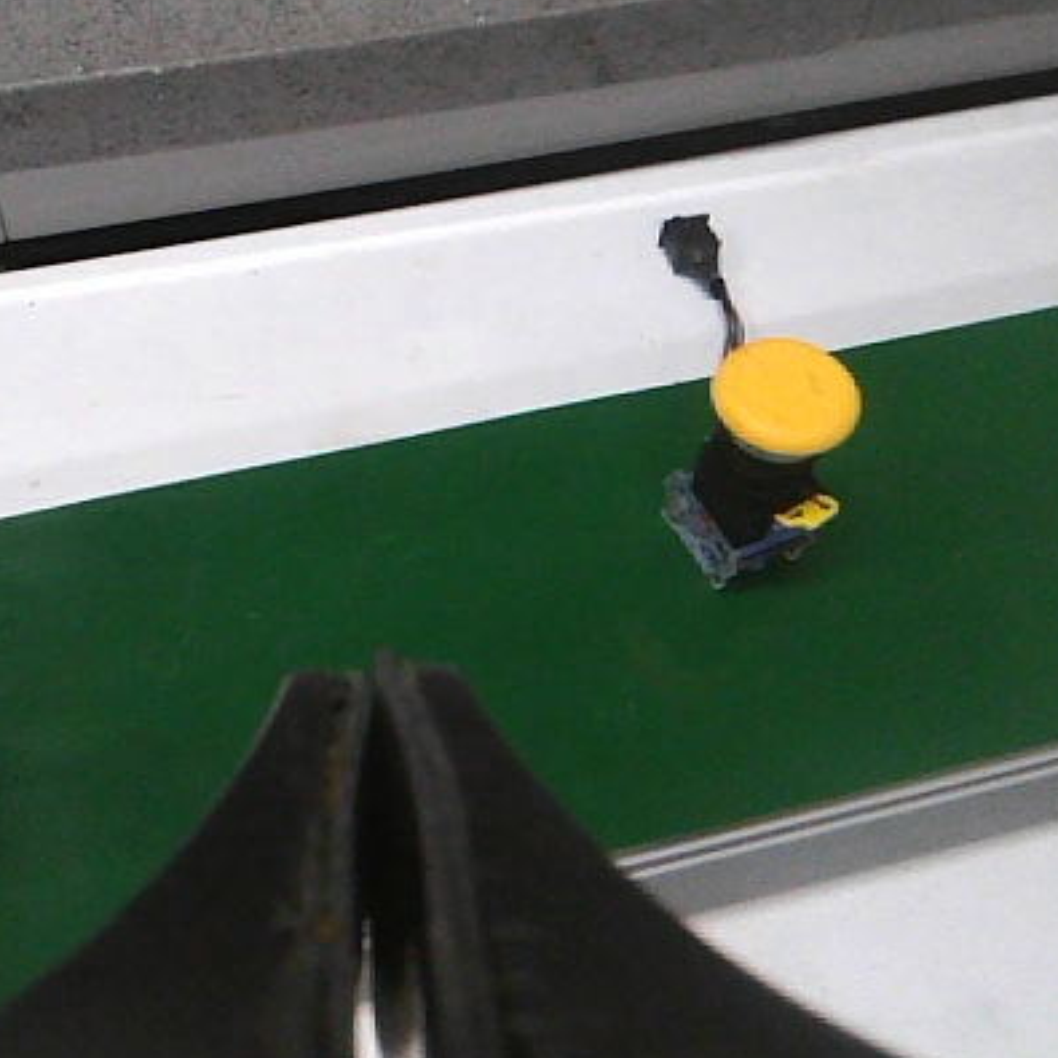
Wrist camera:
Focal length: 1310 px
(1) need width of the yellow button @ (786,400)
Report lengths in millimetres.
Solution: It's about 37 mm across.
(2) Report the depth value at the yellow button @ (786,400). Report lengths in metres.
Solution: About 0.347 m from the camera.
